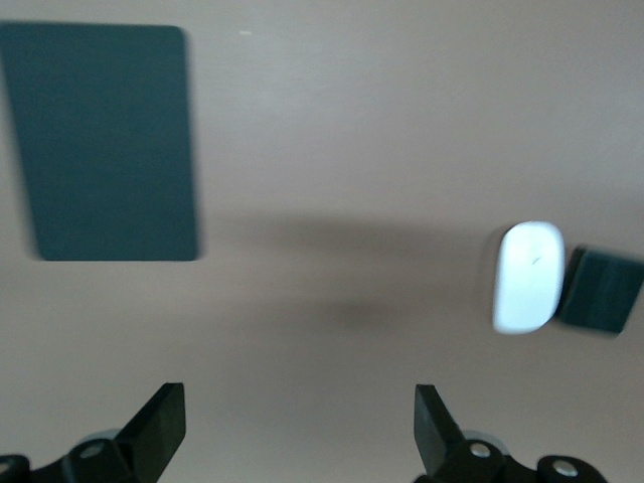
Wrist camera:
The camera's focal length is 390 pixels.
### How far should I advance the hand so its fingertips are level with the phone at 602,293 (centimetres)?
23.2 cm

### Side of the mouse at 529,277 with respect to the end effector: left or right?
right

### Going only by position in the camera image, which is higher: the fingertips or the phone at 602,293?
the phone at 602,293

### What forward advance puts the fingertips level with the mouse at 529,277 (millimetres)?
219 mm

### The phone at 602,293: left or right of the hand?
right

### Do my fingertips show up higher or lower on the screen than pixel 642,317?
lower

